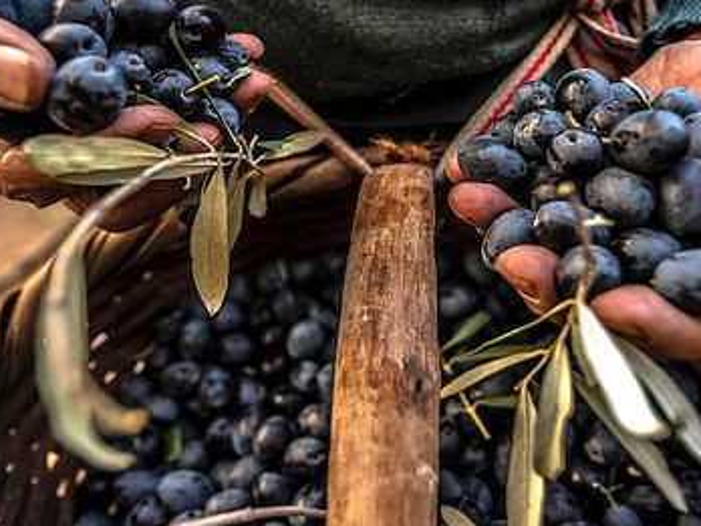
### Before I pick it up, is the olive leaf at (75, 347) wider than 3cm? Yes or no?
no

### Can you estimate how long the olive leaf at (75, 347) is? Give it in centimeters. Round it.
7cm

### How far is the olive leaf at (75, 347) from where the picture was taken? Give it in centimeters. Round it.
26cm

